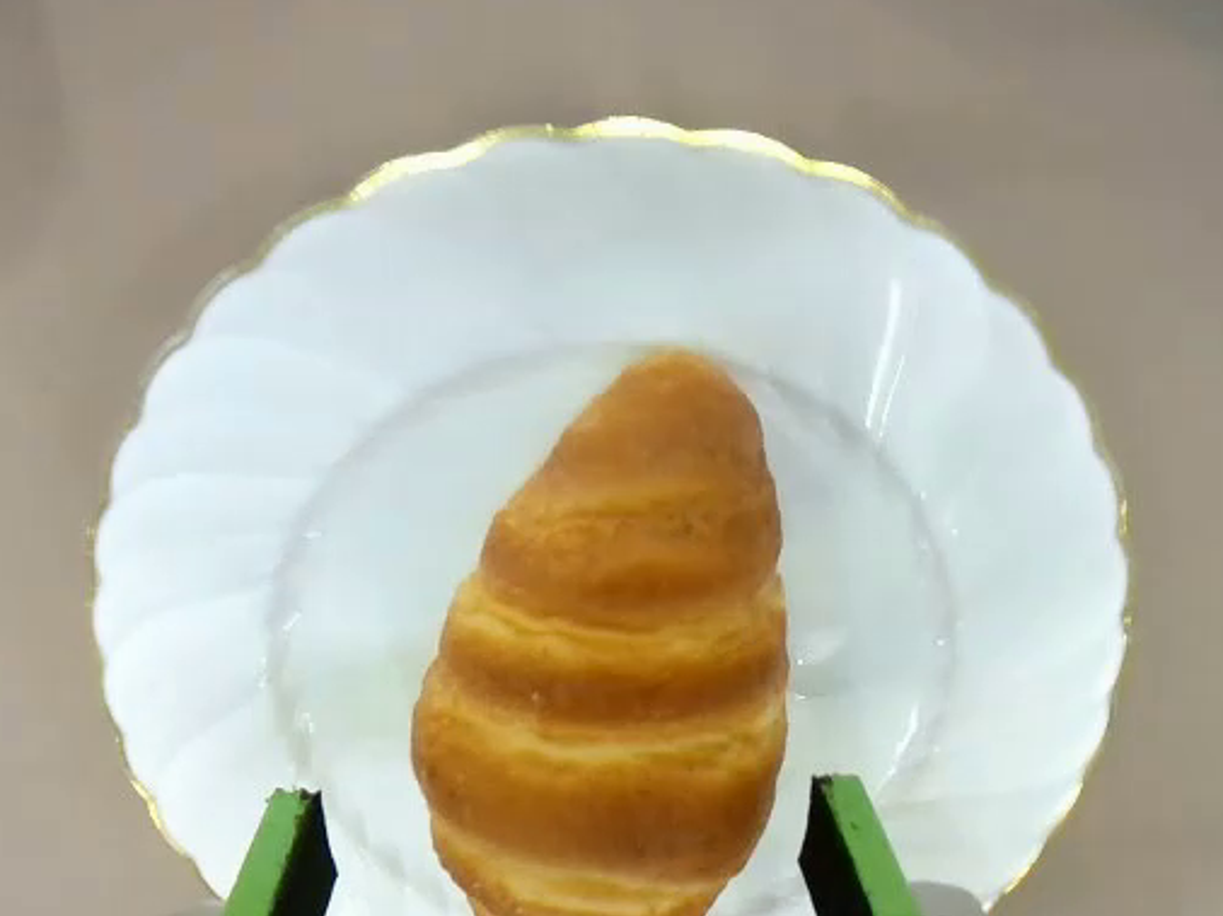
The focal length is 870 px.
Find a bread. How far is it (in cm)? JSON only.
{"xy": [603, 719], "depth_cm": 13.7}
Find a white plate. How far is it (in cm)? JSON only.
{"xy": [361, 392], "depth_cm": 15.4}
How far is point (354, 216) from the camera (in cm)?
13.7
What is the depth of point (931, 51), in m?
0.13
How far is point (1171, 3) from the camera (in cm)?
11.5
